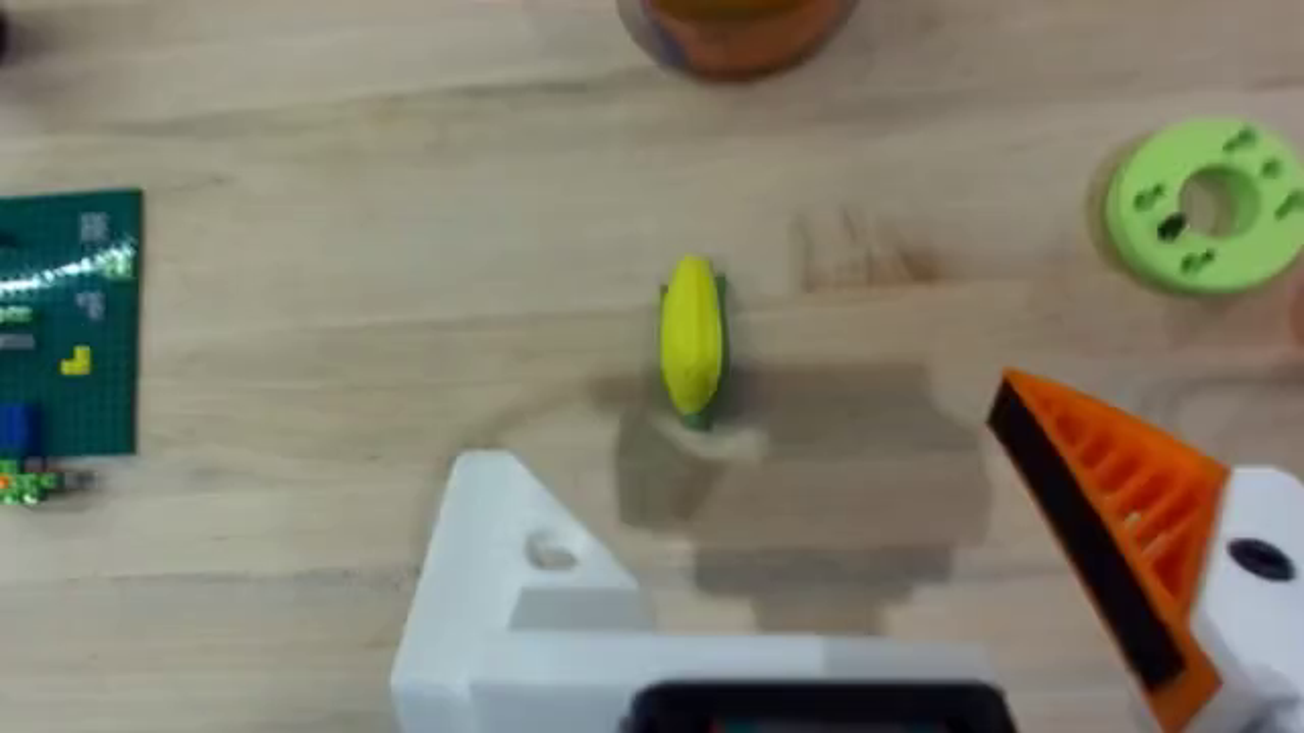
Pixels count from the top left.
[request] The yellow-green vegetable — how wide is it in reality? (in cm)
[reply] 3.5
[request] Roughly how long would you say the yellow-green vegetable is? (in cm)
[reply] 9.2
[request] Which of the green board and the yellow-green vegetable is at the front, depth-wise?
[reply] yellow-green vegetable
